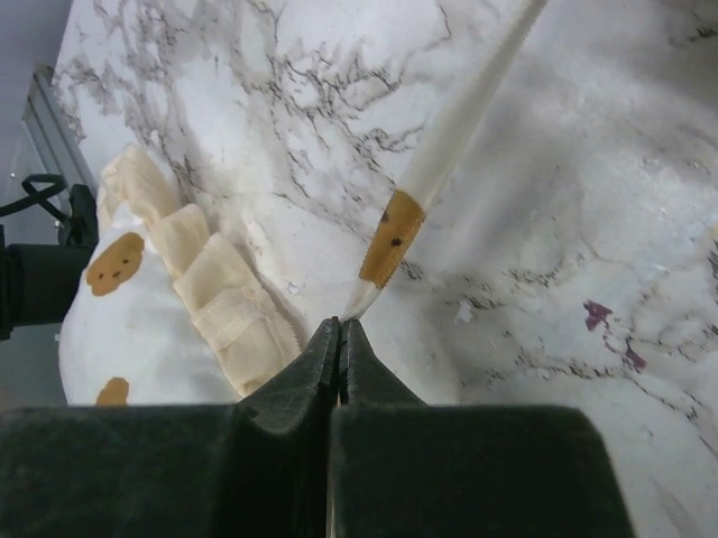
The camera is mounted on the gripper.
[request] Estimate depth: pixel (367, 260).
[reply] approximately 13.5 cm
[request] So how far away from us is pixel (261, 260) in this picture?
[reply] approximately 24.3 cm
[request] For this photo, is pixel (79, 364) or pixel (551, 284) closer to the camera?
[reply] pixel (551, 284)
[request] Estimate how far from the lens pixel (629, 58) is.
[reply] approximately 13.4 cm
